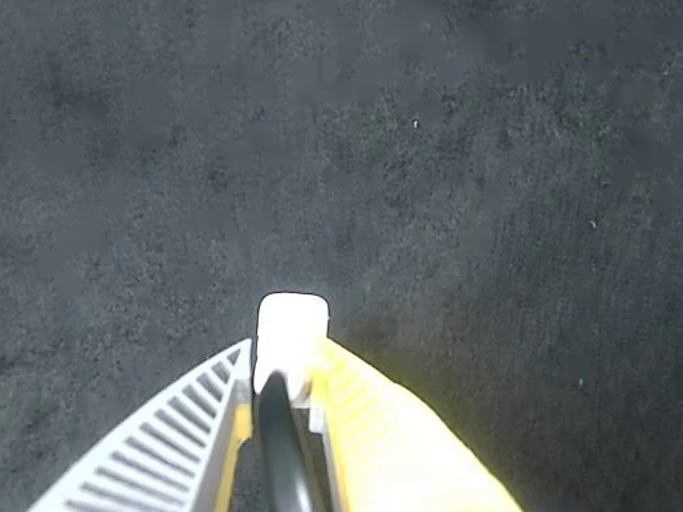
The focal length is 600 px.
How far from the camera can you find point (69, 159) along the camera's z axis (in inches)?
6.81

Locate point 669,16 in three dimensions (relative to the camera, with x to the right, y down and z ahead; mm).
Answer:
(105, -77, 202)

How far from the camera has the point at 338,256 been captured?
6.94 inches

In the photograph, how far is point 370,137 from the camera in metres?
0.184

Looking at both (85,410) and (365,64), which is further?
(365,64)

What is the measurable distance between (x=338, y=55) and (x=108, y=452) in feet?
0.455

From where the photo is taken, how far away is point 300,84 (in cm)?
18.5

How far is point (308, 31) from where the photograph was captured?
7.40 inches

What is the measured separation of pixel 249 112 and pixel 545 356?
0.112 metres

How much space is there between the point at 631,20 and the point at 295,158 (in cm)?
11.7

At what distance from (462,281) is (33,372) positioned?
0.123m

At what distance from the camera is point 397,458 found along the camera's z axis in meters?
0.094

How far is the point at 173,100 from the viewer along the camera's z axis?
0.589ft

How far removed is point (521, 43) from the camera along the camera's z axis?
19.5cm

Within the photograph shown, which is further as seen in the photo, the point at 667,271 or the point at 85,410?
the point at 667,271

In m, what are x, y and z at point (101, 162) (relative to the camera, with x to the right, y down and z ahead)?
(-0.071, -0.028, 0.174)
